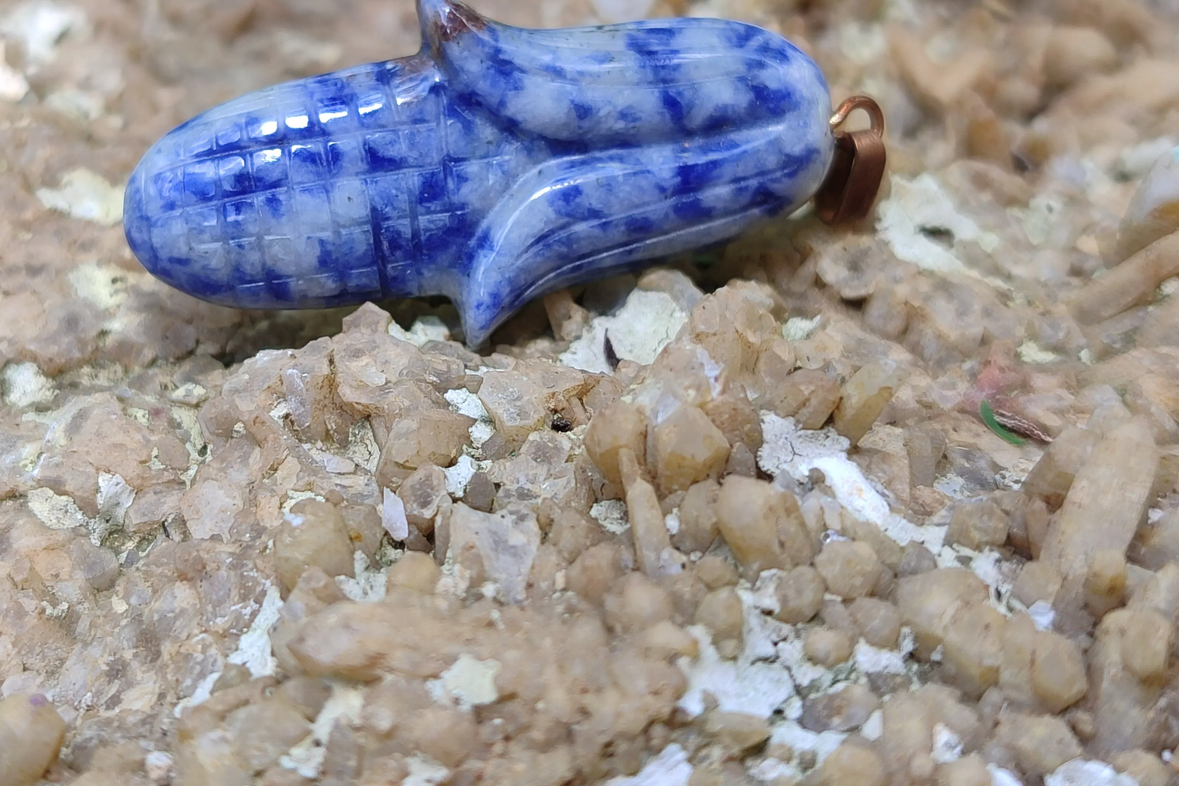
Operator: how wide would u say the blue stone pendant near (494,166) is
Robot: 1.5 cm
Operator: how big is the blue stone pendant near (494,166) lengthwise
Robot: 3.7 cm
Operator: depth from camera for the blue stone pendant near (494,166)
Robot: 9.4 cm
